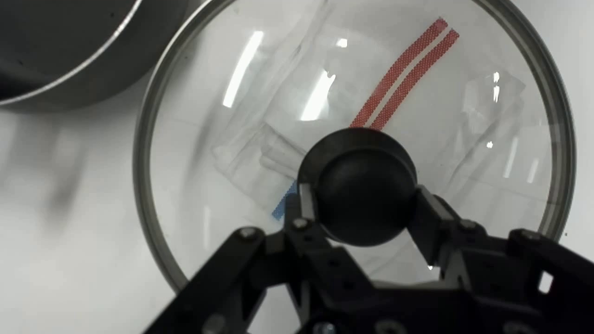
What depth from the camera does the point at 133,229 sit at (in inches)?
12.14

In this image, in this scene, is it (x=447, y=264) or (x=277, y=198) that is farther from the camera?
(x=277, y=198)

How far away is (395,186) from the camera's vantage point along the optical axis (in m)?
0.15

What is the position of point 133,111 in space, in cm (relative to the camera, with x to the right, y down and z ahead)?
(-14.4, -5.0, 29.9)

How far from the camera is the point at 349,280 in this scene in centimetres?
9.0

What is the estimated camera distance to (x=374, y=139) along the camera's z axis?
0.531ft

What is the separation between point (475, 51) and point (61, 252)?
39.2 centimetres

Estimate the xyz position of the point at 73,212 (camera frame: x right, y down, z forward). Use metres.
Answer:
(-0.203, 0.039, 0.307)

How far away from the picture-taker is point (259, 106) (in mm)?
284

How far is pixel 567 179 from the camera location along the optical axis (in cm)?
19.3

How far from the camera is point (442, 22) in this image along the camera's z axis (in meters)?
0.25

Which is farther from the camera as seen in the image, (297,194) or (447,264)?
(297,194)

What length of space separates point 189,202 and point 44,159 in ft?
0.44

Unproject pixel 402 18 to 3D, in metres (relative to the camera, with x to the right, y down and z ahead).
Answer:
(0.078, -0.112, 0.254)

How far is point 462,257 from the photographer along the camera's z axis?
0.10 m

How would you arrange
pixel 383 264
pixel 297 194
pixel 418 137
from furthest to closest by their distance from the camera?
pixel 383 264
pixel 418 137
pixel 297 194

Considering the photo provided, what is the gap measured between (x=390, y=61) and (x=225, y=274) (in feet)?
0.73

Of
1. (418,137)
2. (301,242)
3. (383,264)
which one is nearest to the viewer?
(301,242)

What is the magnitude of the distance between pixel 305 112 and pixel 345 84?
3.9 centimetres

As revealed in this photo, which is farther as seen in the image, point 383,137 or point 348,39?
point 348,39

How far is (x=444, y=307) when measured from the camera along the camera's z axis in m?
0.09

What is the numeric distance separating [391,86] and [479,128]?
0.262 feet

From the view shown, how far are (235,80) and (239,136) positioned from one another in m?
0.05
